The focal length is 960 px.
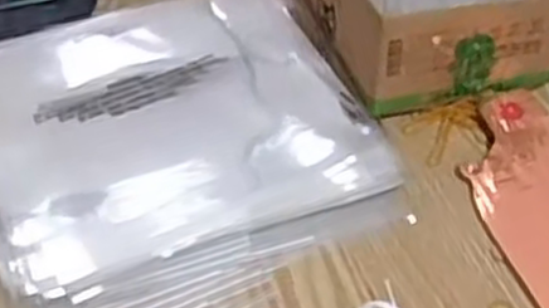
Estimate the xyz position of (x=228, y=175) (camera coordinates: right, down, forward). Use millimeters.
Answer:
(-24, 11, 531)

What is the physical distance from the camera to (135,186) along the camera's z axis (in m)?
0.53

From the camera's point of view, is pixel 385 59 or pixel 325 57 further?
pixel 325 57

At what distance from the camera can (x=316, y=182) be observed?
1.723 feet

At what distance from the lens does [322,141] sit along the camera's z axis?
1.780ft

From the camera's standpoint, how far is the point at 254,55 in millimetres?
614

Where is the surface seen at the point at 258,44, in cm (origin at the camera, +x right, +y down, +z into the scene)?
(-1.0, -7.0, 62.2)

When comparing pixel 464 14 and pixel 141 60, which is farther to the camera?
pixel 141 60

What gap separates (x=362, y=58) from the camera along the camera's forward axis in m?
0.57

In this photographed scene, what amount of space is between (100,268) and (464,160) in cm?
21.1

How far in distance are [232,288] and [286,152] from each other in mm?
88

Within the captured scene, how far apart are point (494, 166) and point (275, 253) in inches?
5.53

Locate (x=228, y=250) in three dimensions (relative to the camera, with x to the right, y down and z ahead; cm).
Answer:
(-2.3, 4.9, 50.1)

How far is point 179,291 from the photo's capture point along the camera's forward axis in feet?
1.59

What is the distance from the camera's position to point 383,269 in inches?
19.33

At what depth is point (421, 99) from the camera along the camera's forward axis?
0.58 m

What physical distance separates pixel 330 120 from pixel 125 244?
0.14 metres

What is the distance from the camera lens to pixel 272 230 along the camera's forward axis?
0.51m

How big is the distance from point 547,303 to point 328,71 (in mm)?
207

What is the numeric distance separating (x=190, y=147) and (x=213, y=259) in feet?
0.26
